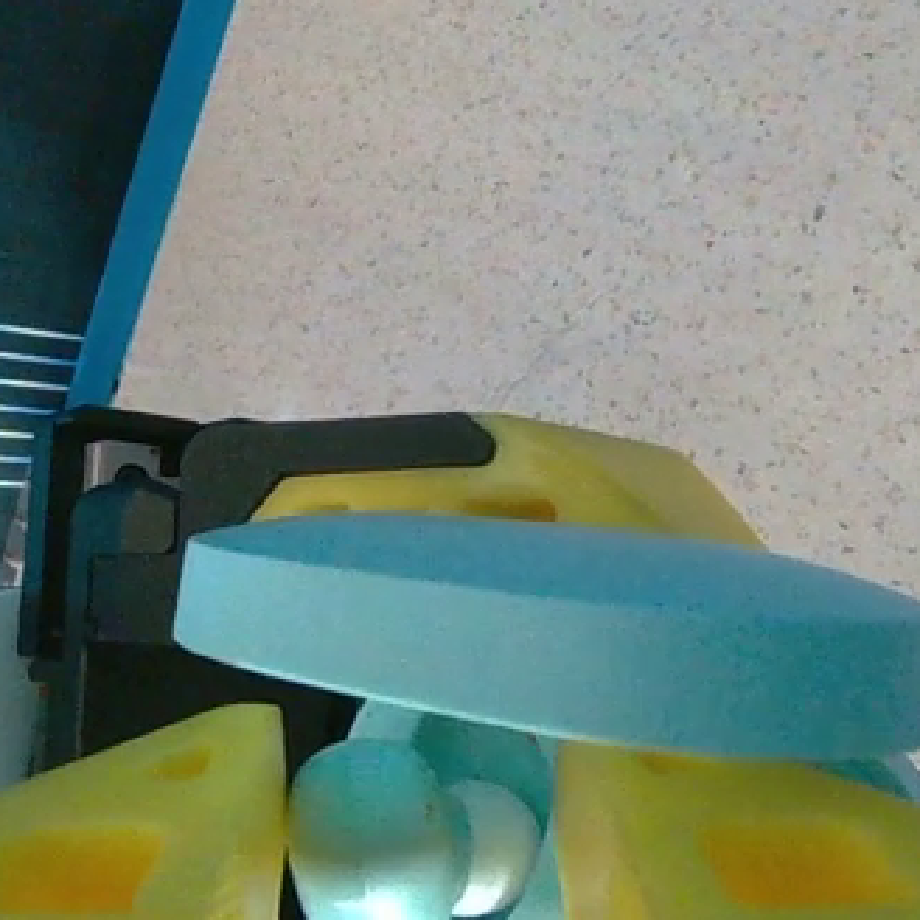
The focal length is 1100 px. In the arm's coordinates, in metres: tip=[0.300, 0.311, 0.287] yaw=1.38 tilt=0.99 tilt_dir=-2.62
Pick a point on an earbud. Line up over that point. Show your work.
Earbud: pixel (374, 848)
Spot straight below the gripper: (442, 758)
Offset right in the picture ≈ -0.003 m
Offset up in the picture ≈ -0.008 m
Picture right, in the arm's axes = (cos(yaw), sin(yaw)) = (cos(1.38), sin(1.38)) = (0.190, 0.982)
Picture up, in the arm's axes = (-sin(yaw), cos(yaw)) = (-0.982, 0.190)
Move = offset right * picture right + offset up * picture up = -0.003 * (0.190, 0.982) + (-0.008) * (-0.982, 0.190) = (0.007, -0.004) m
Goal = tip + move = (0.300, 0.311) + (0.007, -0.004) = (0.307, 0.307) m
Distance to move = sqrt(0.007^2 + (-0.004)^2) = 0.008 m
Lined up before moving (within 0.02 m)? 0.008 < 0.02, so yes
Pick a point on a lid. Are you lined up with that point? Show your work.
Lid: pixel (570, 638)
Spot straight below the gripper: (442, 758)
Offset right in the picture ≈ 0.029 m
Offset up in the picture ≈ 0.011 m
Picture right, in the arm's axes = (cos(yaw), sin(yaw)) = (cos(1.38), sin(1.38)) = (0.190, 0.982)
Picture up, in the arm's axes = (-sin(yaw), cos(yaw)) = (-0.982, 0.190)
Move = offset right * picture right + offset up * picture up = 0.029 * (0.190, 0.982) + 0.011 * (-0.982, 0.190) = (-0.005, 0.031) m
Goal = tip + move = (0.300, 0.311) + (-0.005, 0.031) = (0.295, 0.342) m
Distance to move = sqrt((-0.005)^2 + 0.031^2) = 0.031 m
Lined up (within 0.02 m)? 0.031 >= 0.02, so no
